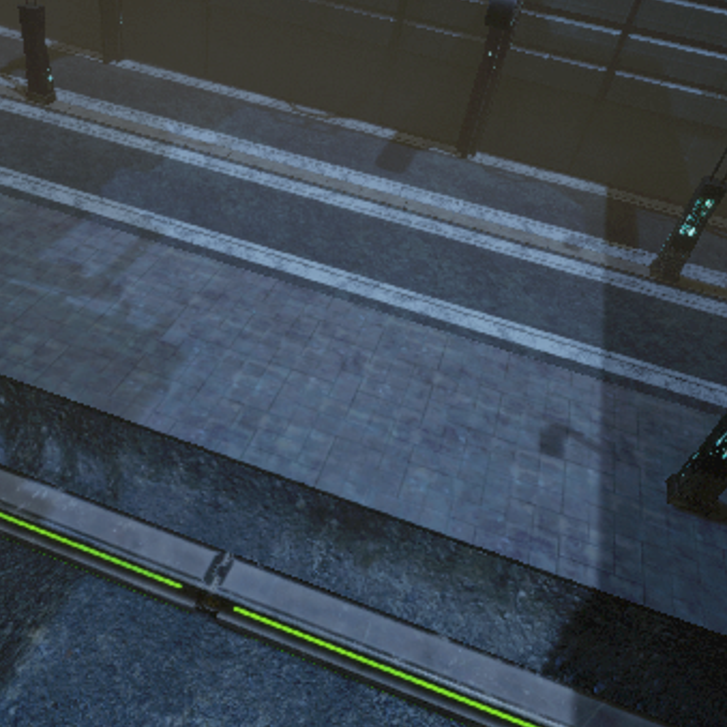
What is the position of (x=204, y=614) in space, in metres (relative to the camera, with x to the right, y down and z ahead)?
(-2.33, 3.65, 9.68)

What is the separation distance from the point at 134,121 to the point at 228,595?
15077 millimetres

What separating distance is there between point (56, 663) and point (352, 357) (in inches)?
281

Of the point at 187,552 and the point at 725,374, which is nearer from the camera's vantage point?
the point at 187,552

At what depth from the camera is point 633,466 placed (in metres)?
12.2

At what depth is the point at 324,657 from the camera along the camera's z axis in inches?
369

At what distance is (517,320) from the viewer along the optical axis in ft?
49.3

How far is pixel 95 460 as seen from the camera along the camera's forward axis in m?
10.8

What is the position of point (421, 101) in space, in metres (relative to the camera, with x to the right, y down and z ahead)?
(1.66, -7.93, 21.41)

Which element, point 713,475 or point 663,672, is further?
point 713,475

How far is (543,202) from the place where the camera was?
779 inches

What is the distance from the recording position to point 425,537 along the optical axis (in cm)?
1039

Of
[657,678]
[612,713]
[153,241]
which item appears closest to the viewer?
[612,713]

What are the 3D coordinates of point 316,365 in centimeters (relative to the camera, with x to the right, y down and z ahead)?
(-92, 6, 1267)

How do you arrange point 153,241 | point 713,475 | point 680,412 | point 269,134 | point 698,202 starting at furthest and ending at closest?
point 269,134
point 698,202
point 153,241
point 680,412
point 713,475

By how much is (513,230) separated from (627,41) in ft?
19.6

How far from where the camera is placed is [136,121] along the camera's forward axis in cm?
1936

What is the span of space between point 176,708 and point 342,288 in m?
8.86

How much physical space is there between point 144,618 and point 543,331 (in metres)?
9.77

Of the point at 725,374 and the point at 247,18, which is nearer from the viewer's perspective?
the point at 725,374

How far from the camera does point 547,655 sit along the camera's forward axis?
1009 centimetres

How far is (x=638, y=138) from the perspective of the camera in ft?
67.4

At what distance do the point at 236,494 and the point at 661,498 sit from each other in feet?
22.9
